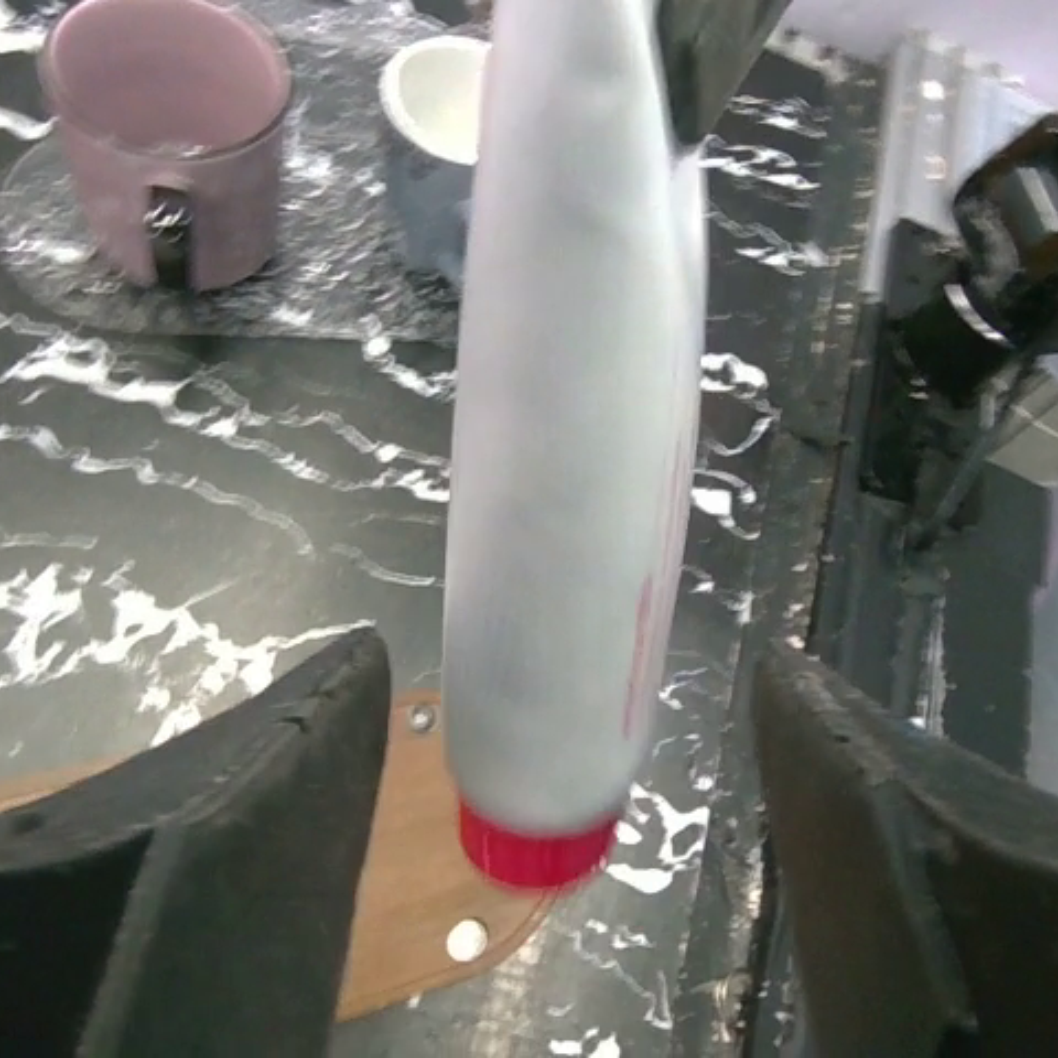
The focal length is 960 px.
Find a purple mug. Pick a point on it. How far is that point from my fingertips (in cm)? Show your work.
Where the fingertips would meet: at (567, 651), depth ~ 14.9 cm
Purple mug: at (168, 87), depth ~ 38.2 cm
Forward = object depth - fingertip depth = 38.2 - 14.9 = 23.3 cm
Right of the fingertips ~ -16.5 cm
Down from the fingertips ~ -20.0 cm
Straight-line distance = sqrt(forward**2 + right**2 + down**2) = sqrt(23.3**2 + (-16.5)**2 + (-20.0)**2) = 34.9 cm
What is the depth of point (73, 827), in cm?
7.2
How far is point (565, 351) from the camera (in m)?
0.099
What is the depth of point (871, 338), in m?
0.533
